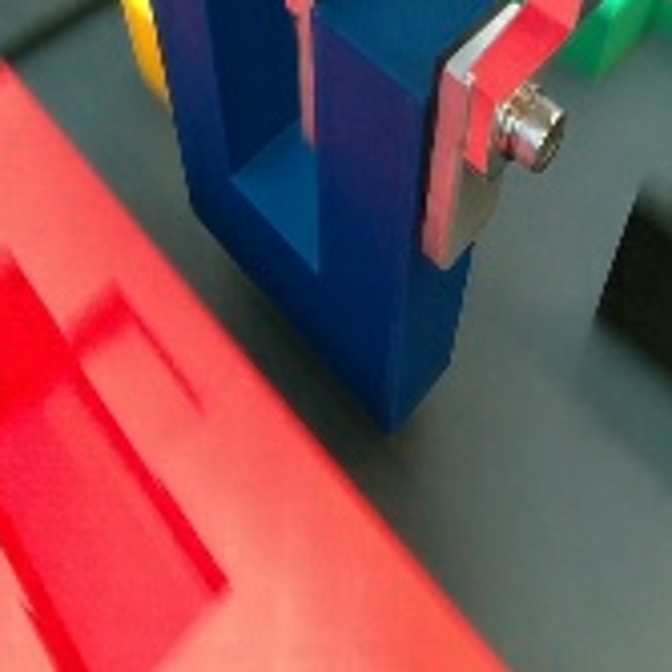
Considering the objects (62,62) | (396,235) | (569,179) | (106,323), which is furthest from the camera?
(62,62)

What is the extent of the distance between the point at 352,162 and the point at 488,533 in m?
0.104

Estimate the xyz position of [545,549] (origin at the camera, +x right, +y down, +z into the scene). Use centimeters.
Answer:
(6.4, 4.9, 19.3)

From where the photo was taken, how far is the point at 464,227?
0.133m

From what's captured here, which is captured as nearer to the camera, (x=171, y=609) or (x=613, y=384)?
(x=171, y=609)

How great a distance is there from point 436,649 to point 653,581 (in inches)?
3.72

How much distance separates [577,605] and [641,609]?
1.9cm

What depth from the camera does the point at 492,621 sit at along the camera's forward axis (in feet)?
0.605

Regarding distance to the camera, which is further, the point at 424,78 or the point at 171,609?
the point at 171,609

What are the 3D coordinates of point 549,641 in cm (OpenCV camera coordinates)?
(6.1, 6.6, 18.1)

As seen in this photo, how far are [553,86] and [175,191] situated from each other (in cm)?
17.9

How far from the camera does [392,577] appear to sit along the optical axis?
0.450 feet

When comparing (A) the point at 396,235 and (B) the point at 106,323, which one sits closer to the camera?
(A) the point at 396,235

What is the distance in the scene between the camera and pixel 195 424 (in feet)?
0.510

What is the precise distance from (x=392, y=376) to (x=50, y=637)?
93 millimetres

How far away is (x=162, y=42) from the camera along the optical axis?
0.190m

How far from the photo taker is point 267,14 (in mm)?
178

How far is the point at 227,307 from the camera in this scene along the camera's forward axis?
0.240m

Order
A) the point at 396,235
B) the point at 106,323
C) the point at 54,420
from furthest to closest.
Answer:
1. the point at 54,420
2. the point at 106,323
3. the point at 396,235

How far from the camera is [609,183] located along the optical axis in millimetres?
263

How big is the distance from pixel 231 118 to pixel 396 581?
0.109 meters

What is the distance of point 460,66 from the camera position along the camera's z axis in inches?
4.29

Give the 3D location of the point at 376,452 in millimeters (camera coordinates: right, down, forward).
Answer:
(14, 29, 211)
